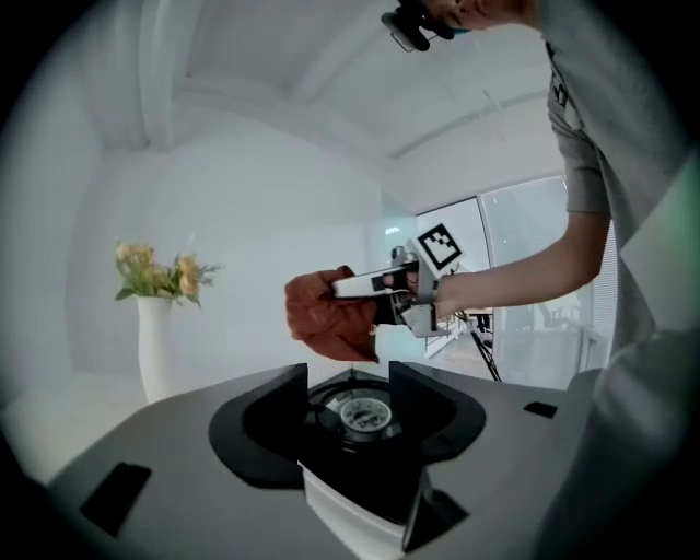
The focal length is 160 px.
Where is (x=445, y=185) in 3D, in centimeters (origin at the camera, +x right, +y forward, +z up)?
(131.6, 188.6, 131.1)

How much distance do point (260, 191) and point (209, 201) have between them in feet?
1.100

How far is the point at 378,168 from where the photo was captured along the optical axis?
2.013 m

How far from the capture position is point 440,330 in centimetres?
21.3

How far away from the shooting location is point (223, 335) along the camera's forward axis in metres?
0.762

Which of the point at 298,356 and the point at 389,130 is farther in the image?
the point at 389,130

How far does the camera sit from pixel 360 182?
1585mm

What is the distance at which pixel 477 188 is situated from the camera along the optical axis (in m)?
1.600

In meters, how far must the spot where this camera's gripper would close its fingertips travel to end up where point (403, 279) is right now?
0.135

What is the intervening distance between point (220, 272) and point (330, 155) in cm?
141.5

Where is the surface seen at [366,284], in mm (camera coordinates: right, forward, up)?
(23, 215, -5)

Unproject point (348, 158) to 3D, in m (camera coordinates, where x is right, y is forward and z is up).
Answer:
(-0.009, 1.605, 1.385)

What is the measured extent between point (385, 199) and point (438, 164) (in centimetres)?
109.5

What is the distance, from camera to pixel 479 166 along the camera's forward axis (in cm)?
152.8

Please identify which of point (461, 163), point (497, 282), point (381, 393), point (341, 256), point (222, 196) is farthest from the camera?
point (461, 163)

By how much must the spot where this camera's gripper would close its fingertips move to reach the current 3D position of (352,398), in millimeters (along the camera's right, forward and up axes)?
(-2, 116, -129)

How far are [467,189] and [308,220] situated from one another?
2016 millimetres

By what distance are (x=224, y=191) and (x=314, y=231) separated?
66.2cm

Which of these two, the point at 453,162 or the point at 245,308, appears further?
the point at 453,162

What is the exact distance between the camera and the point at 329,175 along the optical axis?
1.338m

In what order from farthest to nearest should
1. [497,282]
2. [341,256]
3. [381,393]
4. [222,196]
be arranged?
[341,256]
[222,196]
[381,393]
[497,282]

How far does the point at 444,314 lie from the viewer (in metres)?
0.212

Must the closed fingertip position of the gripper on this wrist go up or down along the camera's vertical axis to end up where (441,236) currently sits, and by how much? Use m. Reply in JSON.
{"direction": "up", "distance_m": 0.114}

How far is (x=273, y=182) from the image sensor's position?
1.011 m

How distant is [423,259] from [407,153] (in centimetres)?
304.0

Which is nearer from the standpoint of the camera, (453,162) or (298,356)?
(298,356)

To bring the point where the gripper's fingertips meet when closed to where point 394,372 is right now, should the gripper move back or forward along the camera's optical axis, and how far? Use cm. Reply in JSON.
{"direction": "back", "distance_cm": 2.5}
